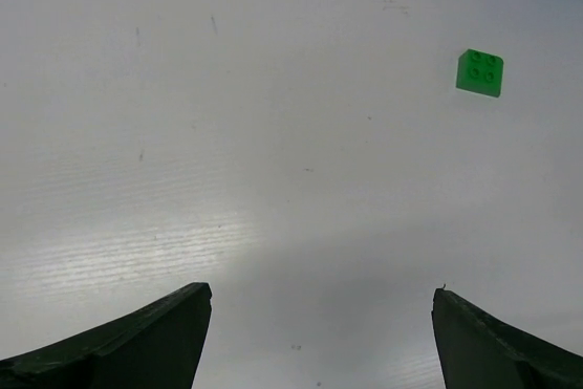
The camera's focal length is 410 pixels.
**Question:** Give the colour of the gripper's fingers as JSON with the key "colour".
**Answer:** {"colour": "black"}

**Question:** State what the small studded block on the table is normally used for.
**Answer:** Building toy models

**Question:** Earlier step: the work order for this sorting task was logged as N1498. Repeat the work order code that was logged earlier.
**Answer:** The work order code logged earlier was N1498.

**Question:** What is the remaining forward travel for the fingers to reach the green square brick at [479, 73] in centimeters? Leave out the unit.
**Answer:** 29.9

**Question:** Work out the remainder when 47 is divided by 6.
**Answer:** The remainder is 5

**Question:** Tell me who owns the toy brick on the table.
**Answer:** I can't tell from the photo who owns the toy brick.

